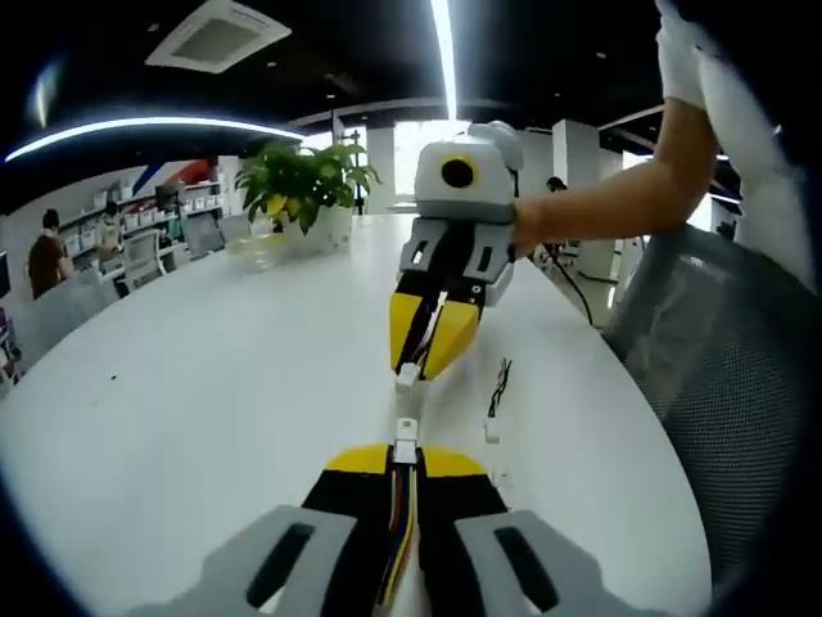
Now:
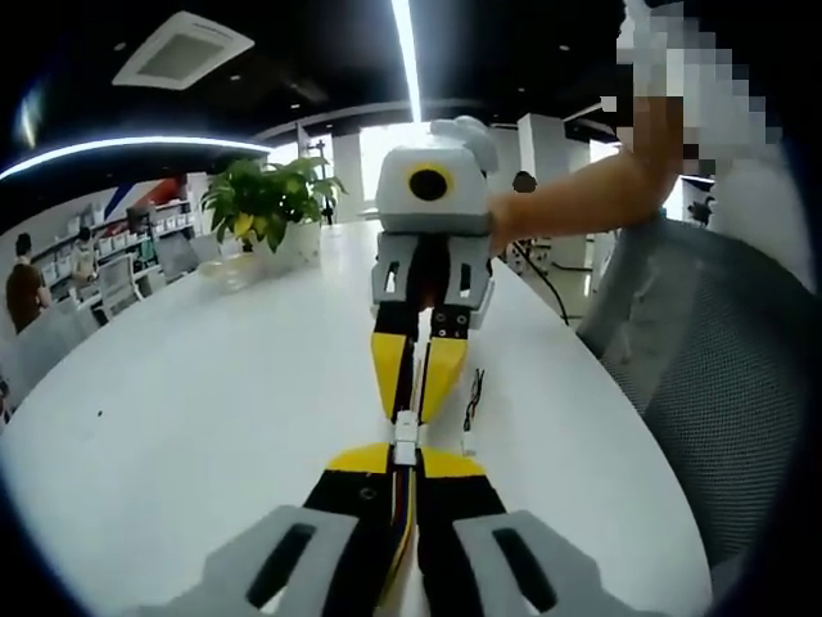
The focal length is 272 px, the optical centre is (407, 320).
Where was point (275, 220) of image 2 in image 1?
[308, 203]
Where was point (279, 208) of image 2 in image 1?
[312, 193]
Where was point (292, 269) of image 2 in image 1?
[321, 252]
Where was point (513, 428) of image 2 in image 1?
[533, 418]
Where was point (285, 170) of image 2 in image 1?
[321, 155]
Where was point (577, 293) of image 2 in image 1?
[601, 303]
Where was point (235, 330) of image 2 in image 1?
[261, 305]
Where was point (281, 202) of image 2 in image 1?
[315, 187]
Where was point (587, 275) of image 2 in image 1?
[612, 287]
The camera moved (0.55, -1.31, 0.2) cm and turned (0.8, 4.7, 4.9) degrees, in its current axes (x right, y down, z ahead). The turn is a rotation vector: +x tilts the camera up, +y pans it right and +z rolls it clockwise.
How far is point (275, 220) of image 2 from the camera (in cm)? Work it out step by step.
Match in image 1: (308, 203)
Lens distortion: too large to triangulate
Depth ≈ 55.2 cm
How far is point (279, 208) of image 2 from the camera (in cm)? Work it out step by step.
Match in image 1: (312, 193)
Lens distortion: too large to triangulate
Depth ≈ 56.4 cm
